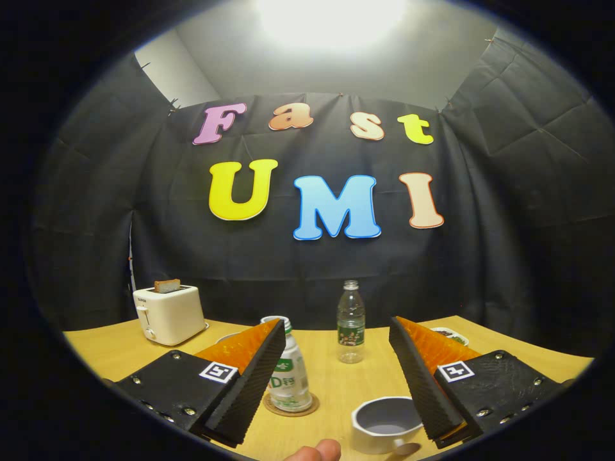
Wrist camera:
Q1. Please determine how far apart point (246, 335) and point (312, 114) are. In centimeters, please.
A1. 114.1

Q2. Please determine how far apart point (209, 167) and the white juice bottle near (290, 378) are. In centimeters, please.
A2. 96.9

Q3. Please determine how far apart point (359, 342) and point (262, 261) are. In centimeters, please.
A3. 52.1

